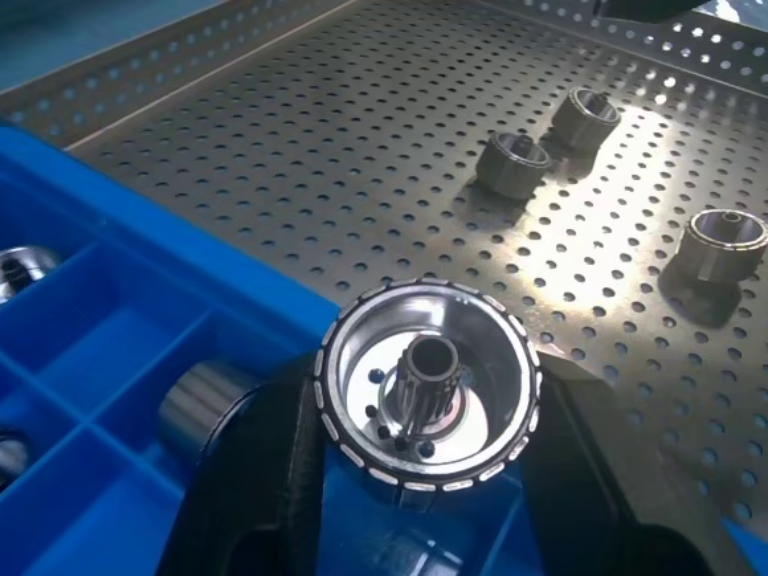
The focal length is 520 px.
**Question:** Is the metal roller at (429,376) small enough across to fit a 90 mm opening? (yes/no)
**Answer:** Yes

